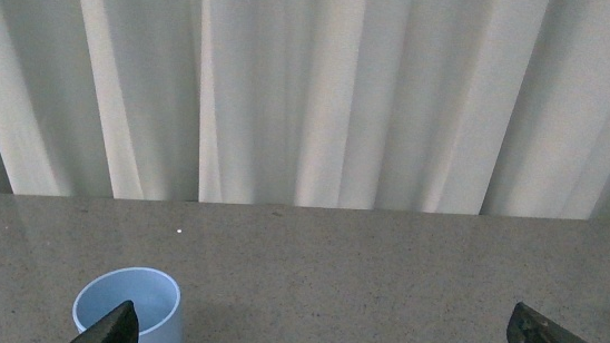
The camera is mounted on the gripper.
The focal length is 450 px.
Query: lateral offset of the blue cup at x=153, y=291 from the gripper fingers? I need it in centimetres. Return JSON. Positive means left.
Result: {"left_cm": 11.4}
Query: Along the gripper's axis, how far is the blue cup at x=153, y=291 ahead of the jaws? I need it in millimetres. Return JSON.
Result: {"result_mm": 219}
